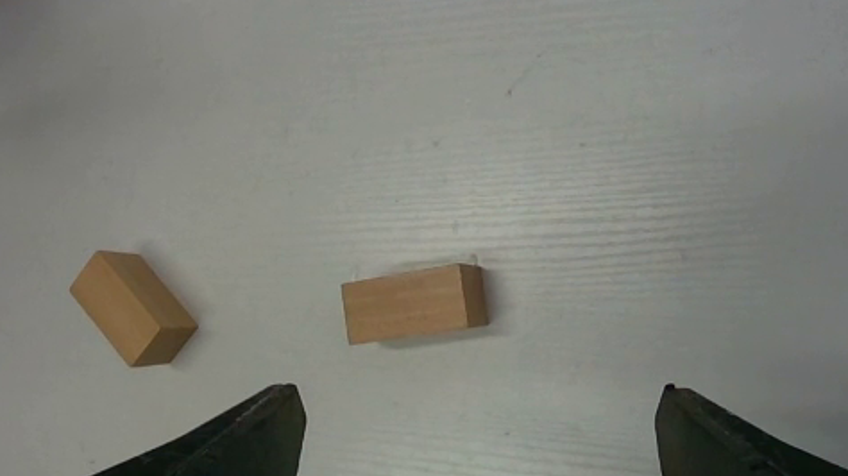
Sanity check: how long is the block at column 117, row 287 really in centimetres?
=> At its longest, the block at column 117, row 287 measures roughly 6cm.
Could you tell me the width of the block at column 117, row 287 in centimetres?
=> Edge to edge, the block at column 117, row 287 spans 3cm.
